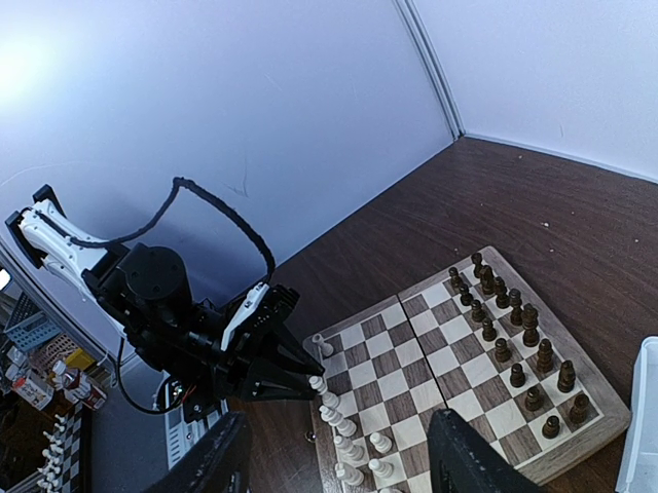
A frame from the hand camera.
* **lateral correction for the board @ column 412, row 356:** Right.
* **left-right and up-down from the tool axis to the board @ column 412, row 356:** Right 84 mm; down 173 mm.
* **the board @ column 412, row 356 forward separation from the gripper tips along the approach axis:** 221 mm.
